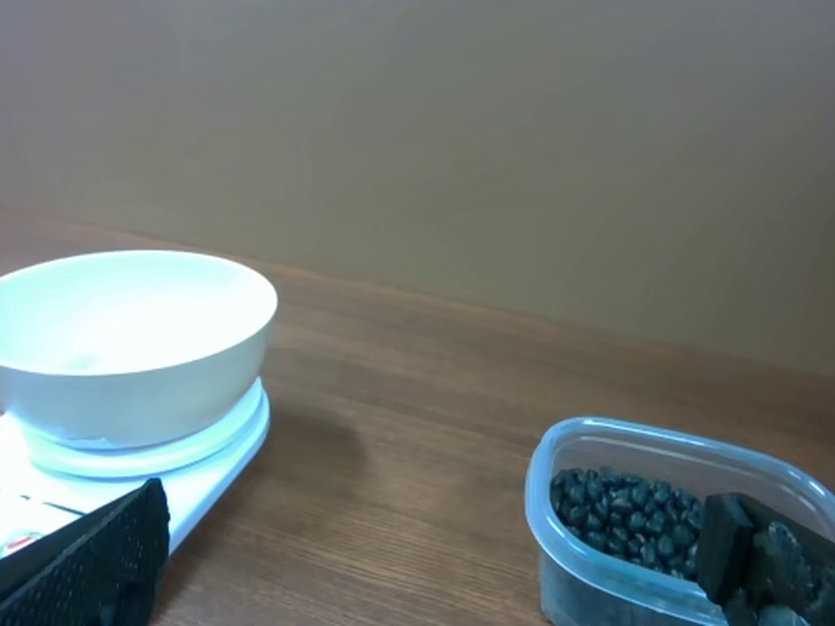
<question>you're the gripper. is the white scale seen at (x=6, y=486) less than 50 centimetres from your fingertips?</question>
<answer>Yes</answer>
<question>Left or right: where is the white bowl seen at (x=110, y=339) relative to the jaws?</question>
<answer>Left</answer>
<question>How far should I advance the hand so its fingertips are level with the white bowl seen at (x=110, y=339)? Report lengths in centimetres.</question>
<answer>27.4 centimetres</answer>
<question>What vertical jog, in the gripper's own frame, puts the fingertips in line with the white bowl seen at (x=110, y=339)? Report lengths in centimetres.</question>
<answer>10.9 centimetres down</answer>
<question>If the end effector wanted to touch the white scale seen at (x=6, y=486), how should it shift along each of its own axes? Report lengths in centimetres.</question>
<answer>23.5 centimetres left, 13.7 centimetres down, 15.9 centimetres forward</answer>
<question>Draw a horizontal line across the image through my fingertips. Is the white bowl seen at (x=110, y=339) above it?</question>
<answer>Yes</answer>
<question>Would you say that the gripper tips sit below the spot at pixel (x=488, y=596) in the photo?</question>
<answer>No</answer>
